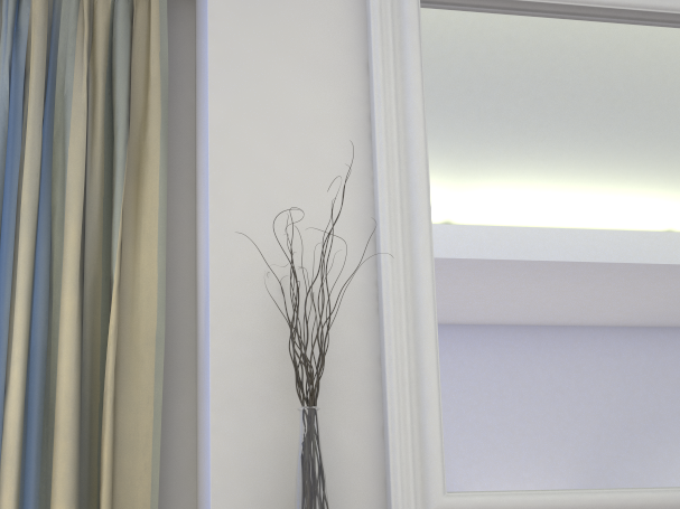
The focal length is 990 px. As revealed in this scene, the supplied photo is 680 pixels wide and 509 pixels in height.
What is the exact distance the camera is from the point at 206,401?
1.45 metres

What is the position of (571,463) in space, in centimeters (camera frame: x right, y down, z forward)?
(34, 31, 144)

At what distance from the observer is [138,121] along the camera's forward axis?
1.84 m

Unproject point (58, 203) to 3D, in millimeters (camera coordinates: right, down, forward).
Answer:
(-486, -88, 1737)

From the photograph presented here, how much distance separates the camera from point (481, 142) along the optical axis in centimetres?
157

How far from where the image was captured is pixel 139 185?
5.88ft

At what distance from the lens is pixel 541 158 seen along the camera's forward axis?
5.18 feet

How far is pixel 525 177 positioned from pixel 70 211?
77 cm

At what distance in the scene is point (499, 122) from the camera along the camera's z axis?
1.58 meters

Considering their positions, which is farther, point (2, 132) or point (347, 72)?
point (2, 132)

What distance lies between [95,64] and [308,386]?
32.4 inches

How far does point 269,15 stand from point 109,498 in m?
0.81

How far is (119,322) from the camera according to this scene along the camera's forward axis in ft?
5.59

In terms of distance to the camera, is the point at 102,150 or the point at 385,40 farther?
the point at 102,150

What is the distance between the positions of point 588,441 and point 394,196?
1.53ft

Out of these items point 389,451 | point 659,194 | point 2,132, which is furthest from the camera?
point 2,132

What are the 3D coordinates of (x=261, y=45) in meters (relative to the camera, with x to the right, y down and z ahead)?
(-0.12, -0.32, 1.56)

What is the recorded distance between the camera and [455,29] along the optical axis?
5.31ft

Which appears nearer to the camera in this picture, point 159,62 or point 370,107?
point 370,107

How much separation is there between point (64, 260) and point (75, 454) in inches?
13.0

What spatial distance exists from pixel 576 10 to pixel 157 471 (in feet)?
3.38

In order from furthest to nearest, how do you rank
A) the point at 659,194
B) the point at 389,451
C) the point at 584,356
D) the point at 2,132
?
the point at 2,132 → the point at 659,194 → the point at 584,356 → the point at 389,451

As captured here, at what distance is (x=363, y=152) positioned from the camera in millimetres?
1535
